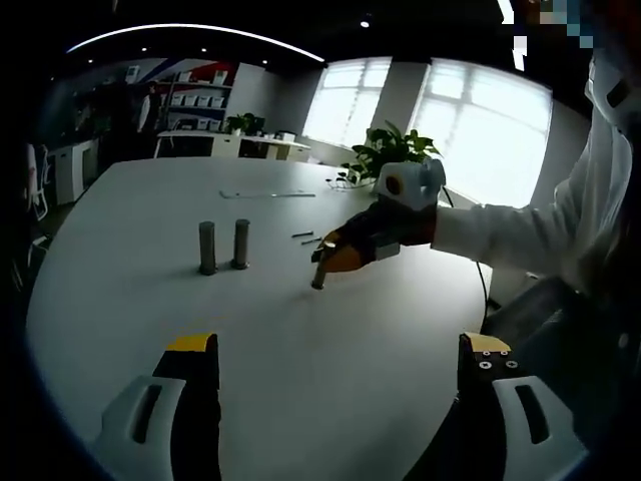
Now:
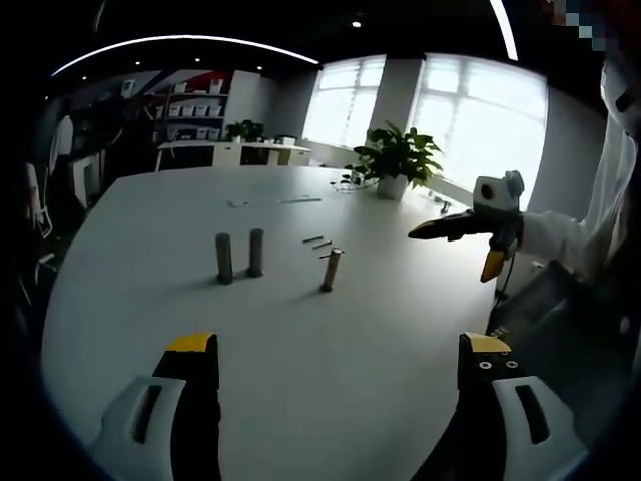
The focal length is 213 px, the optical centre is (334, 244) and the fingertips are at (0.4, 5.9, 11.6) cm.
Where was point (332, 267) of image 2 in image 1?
[322, 264]
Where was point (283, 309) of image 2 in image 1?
[267, 304]
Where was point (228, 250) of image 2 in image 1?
[212, 239]
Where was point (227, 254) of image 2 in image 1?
[211, 243]
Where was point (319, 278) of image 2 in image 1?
[308, 274]
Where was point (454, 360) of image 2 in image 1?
[450, 361]
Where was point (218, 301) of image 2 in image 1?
[202, 292]
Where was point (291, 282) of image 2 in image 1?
[277, 276]
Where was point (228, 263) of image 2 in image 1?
[211, 252]
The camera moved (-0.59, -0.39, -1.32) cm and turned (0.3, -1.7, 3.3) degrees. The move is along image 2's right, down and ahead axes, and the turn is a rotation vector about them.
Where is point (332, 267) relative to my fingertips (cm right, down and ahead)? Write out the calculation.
Same point in image 1: (322, 264)
Lens distortion: small
With the camera's turn undone = (322, 264) rotated by (-0.3, 1.7, -3.3) degrees = (330, 266)
Shift in x = 330 - 332 = -2 px, too small to triangulate
Depth: about 27.4 cm
Right of the camera = (x - centre x) * depth / focal length = (332 - 334) * 27.4 / 213 = -0.3 cm
Down from the camera = (y - centre y) * depth / focal length = (267 - 244) * 27.4 / 213 = 3.0 cm
Offset = (right, down, depth) - fingertips = (-0.3, 3.0, 27.4) - (0.4, 5.9, 11.6) = (-0.7, -2.9, 15.8) cm
Is that point where the fingertips would close? no
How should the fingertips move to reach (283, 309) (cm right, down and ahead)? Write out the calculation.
Same point in image 1: (267, 304)
Lens distortion: small
With the camera's turn undone = (267, 304) rotated by (-0.3, 1.7, -3.3) degrees = (277, 308)
Shift in x = 277 - 283 = -6 px, too small to triangulate
Depth: about 24.5 cm
Right of the camera: about -6.1 cm
Down from the camera: about 7.8 cm
Offset = (right, down, depth) - fingertips = (-6.1, 7.8, 24.5) - (0.4, 5.9, 11.6) = (-6.5, 1.9, 12.9) cm
Is that point where the fingertips would close? no
